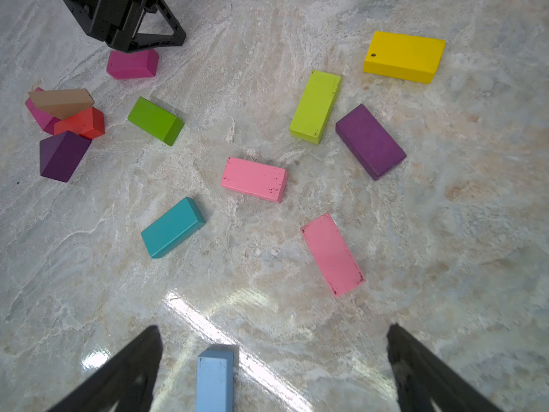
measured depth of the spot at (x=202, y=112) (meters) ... 0.262
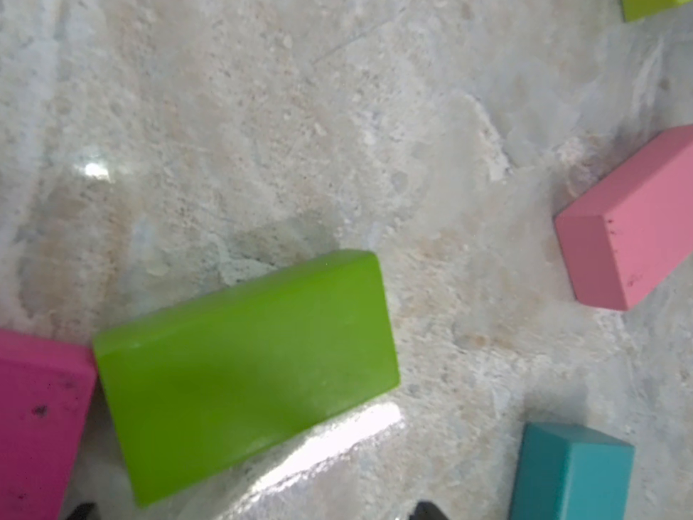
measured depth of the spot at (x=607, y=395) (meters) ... 0.179
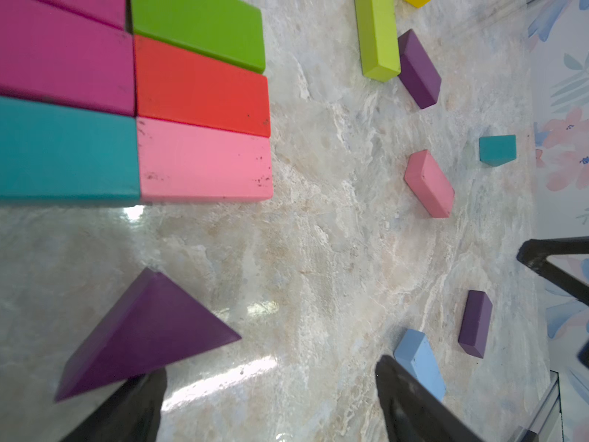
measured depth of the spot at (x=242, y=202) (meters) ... 0.130
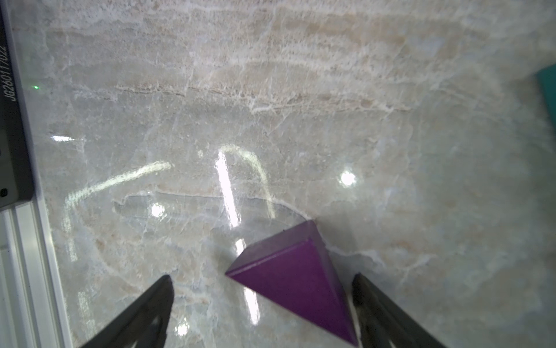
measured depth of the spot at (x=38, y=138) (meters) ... 0.155
